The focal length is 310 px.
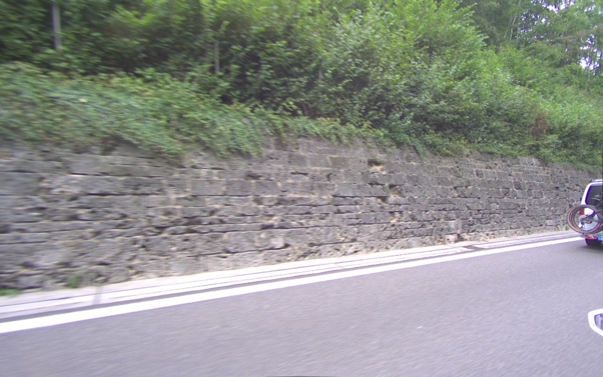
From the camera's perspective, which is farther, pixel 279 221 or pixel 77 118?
pixel 279 221

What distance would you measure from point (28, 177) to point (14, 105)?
3.45ft

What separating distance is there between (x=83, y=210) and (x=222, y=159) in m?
2.35

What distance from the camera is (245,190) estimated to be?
6.01m

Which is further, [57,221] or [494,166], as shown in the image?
[494,166]

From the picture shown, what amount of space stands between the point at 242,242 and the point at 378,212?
11.7ft

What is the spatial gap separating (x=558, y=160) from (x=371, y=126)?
35.0 feet

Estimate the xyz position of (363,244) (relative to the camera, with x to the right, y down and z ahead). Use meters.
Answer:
(1.37, 1.20, 7.12)

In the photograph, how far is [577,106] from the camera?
15317 mm

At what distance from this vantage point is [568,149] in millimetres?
14732

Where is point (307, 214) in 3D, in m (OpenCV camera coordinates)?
(0.08, 0.49, 6.58)

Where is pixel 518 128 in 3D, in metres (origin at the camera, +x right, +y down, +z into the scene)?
(8.82, -2.45, 12.68)

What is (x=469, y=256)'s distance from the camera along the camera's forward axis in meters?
7.07

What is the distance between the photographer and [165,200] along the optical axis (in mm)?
5234

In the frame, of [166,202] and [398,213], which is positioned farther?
[398,213]

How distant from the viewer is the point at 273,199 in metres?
6.24

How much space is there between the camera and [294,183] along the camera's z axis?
660 cm

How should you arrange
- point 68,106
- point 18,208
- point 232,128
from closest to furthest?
point 18,208, point 68,106, point 232,128

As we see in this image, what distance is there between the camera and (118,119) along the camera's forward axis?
510cm

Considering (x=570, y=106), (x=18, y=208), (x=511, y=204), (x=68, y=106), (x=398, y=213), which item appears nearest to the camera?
(x=18, y=208)

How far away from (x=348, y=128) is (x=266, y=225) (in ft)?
10.8

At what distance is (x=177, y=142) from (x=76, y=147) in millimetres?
1484

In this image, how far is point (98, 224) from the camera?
4662mm
